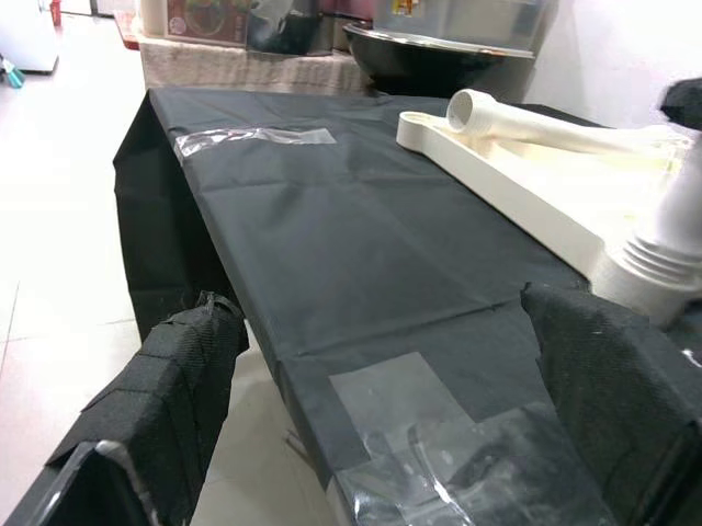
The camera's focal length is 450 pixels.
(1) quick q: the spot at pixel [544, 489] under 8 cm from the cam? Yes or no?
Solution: no
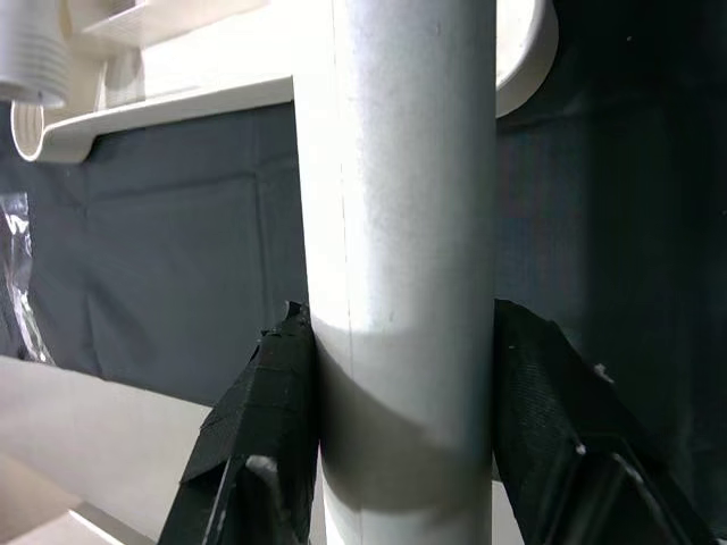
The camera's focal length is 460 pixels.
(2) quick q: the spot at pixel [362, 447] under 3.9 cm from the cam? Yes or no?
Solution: no
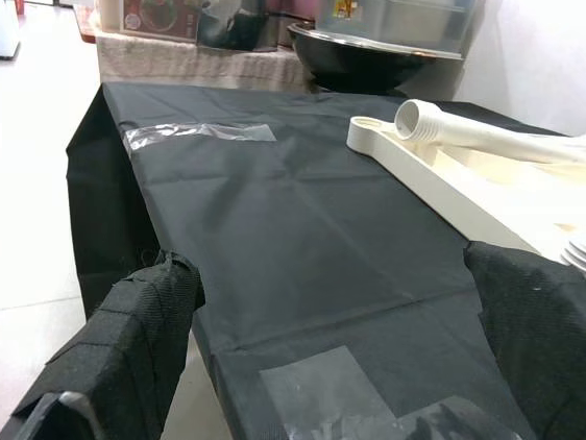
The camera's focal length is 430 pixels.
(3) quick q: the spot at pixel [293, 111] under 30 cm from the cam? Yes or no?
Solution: no
